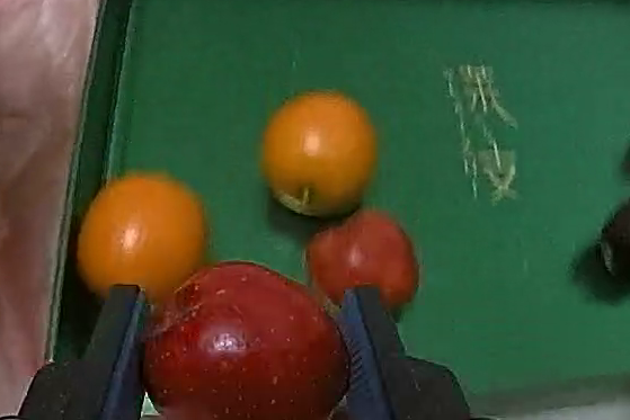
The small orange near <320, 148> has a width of 3.7 cm.
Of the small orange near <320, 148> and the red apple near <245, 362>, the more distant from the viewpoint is the small orange.
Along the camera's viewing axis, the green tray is 27.9 cm out.
